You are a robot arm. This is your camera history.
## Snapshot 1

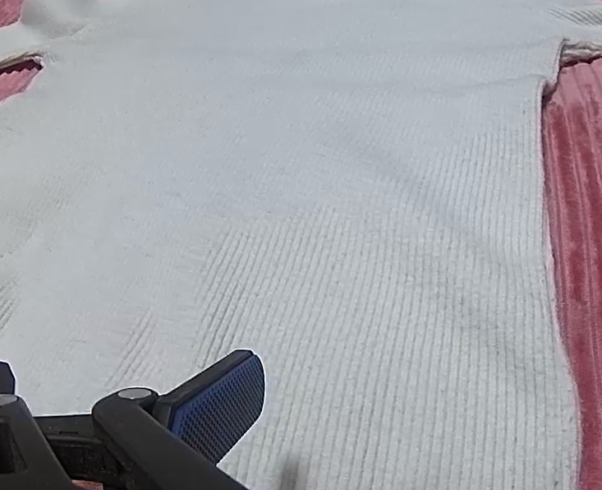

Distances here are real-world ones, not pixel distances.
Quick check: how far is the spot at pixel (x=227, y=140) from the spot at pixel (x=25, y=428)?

About 27.1 centimeters apart.

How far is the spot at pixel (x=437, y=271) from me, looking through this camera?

23.5 centimeters.

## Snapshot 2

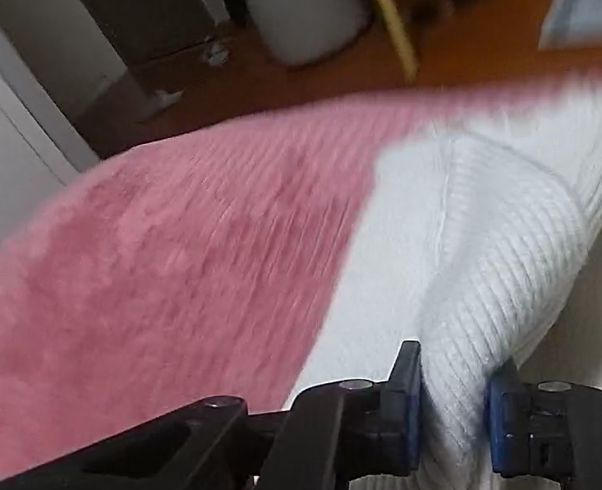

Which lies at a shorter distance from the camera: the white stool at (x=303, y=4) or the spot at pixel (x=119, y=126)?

The white stool at (x=303, y=4) is nearer.

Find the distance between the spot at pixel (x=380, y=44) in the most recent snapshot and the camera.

166.0 centimeters.

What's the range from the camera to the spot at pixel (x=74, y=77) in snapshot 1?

Estimated at 43.8 centimeters.

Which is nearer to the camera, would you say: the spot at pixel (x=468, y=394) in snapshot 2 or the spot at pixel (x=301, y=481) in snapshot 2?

The closer one is the spot at pixel (x=301, y=481) in snapshot 2.

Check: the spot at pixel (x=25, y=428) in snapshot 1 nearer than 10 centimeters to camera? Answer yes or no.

yes

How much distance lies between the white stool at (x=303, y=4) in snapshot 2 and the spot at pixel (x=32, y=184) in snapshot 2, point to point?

It comes to 86.4 centimeters.

